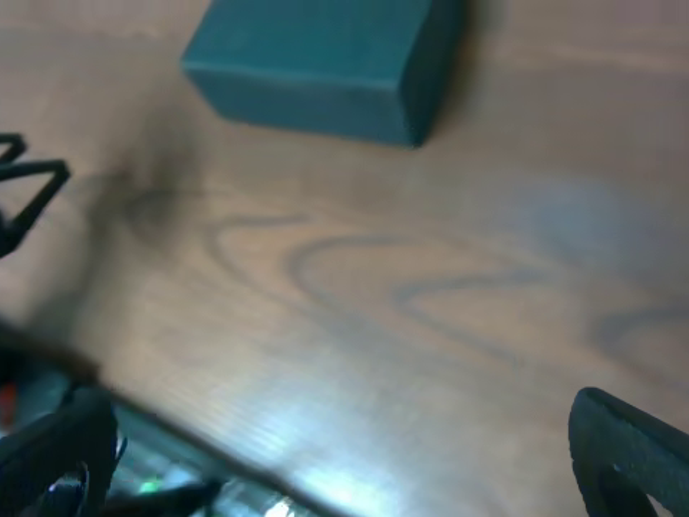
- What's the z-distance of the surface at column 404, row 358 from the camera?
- 13.6 inches
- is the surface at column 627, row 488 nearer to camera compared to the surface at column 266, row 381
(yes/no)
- yes
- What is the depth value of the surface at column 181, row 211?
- 18.1 inches
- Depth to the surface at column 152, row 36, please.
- 22.3 inches
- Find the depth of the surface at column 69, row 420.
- 3.2 inches
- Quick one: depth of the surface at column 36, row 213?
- 13.8 inches
